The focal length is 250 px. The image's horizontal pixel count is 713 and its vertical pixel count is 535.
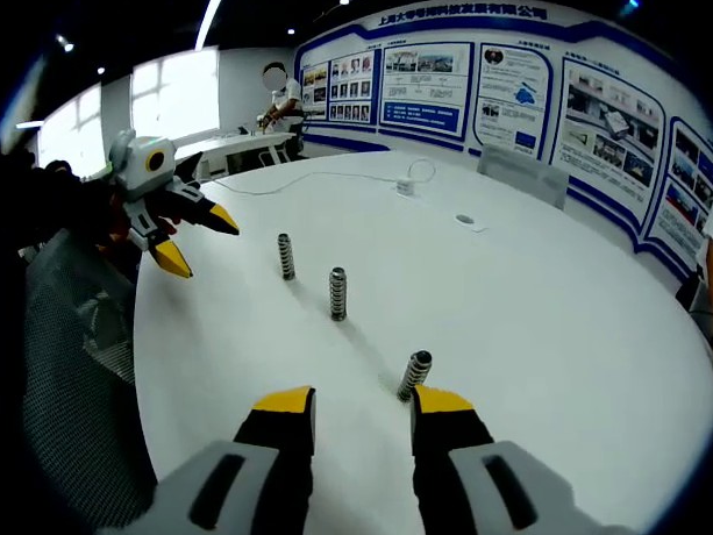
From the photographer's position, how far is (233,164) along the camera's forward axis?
2841mm

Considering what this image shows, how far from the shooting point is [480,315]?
0.254 metres

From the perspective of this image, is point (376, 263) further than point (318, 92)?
No

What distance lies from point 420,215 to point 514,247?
0.198 meters

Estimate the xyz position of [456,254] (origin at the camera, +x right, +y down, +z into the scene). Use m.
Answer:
(0.155, -0.021, 0.360)

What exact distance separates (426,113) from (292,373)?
8.732 ft

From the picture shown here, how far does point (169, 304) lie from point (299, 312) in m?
0.180

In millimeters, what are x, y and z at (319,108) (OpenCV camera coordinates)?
(-640, -2658, 3471)

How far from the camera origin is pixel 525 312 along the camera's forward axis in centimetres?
25.7

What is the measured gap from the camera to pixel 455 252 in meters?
0.362

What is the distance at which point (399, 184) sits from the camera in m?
0.552

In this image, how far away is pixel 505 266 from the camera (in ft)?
1.114

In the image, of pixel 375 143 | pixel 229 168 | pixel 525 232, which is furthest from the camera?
pixel 229 168

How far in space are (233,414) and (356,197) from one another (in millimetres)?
484

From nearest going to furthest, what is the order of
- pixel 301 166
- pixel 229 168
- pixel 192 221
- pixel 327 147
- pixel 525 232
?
1. pixel 192 221
2. pixel 525 232
3. pixel 301 166
4. pixel 229 168
5. pixel 327 147

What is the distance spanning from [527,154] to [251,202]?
205.9 cm

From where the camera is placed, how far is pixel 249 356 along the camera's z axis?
0.666 ft

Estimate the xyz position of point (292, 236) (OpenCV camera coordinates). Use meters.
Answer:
(-0.103, -0.050, 0.384)

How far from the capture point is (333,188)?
0.583 m

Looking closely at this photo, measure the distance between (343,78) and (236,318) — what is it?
3744 mm

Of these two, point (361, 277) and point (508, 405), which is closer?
point (508, 405)

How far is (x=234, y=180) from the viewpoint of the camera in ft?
2.249

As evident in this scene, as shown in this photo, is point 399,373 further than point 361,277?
No
